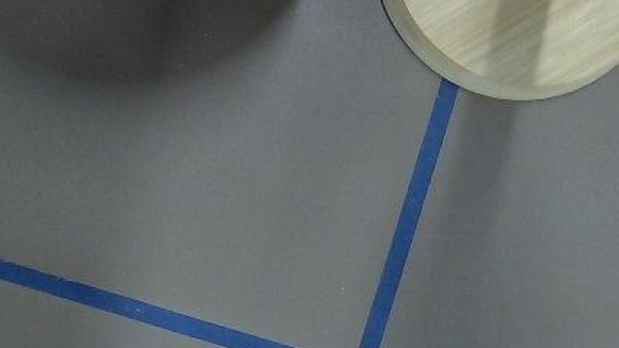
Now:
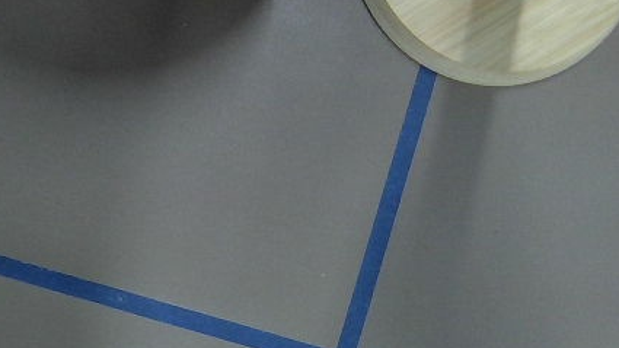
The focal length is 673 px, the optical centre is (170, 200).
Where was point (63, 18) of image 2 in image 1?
[83, 26]
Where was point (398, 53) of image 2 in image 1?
[420, 65]
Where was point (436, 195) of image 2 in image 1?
[456, 209]
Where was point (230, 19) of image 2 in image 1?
[252, 29]
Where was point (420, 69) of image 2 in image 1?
[442, 82]
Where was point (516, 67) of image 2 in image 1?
[539, 81]
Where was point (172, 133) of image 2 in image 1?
[192, 143]
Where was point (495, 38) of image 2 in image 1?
[519, 52]
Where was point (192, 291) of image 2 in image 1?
[210, 303]
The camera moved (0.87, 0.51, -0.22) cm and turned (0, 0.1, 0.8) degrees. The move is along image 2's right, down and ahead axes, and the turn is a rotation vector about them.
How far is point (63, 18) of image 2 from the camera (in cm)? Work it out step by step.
Same point in image 1: (83, 26)
Lens distortion: small
Corrected for the turn = (83, 26) rotated by (0, -0.1, -0.8) degrees = (79, 27)
Shift in x = 79 - 63 = 16 px
Pixels from centre = 79 - 170 = -91 px
Depth = (focal length · move right - pixels from centre · move ahead) / shift = (673 · 0.87 - (-91) · (-0.22)) / 16 = (585.51 - 20.02) / 16 = 565.49 / 16 = 35.3 cm
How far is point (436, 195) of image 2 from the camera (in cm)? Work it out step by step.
Same point in image 1: (456, 209)
Lens distortion: small
Corrected for the turn = (456, 209) rotated by (0, -0.1, -0.8) degrees = (455, 205)
Shift in x = 455 - 436 = 19 px
Pixels from centre = 455 - 170 = 285 px
Depth = (focal length · move right - pixels from centre · move ahead) / shift = (673 · 0.87 - 285 · (-0.22)) / 19 = (585.51 - (-62.7)) / 19 = 648.21 / 19 = 34.1 cm
